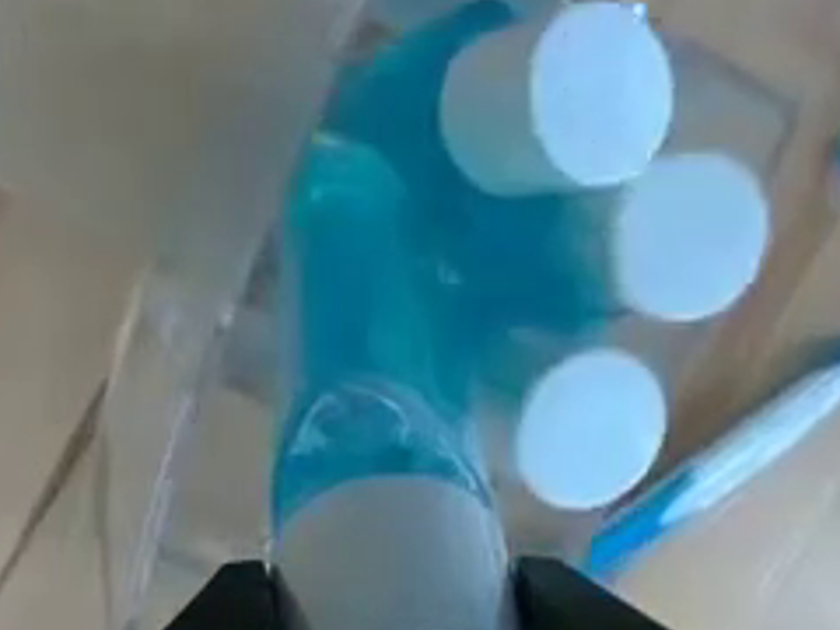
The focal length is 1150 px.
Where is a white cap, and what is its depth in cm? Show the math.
Position in the image: (558, 110)
Edge pixels: (444, 109), (673, 86)
Apparent size = sqrt((673 - 444)^2 + (109 - 86)^2) = 230 px
Actual size: about 2.9 cm
Distance = focal length * actual size / apparent size = 1150 * 2.9 / 230 = 14.5 cm
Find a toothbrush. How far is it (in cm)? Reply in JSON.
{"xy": [782, 421], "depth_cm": 26.5}
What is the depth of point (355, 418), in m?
0.12
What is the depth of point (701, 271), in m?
0.15
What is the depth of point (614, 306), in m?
0.15
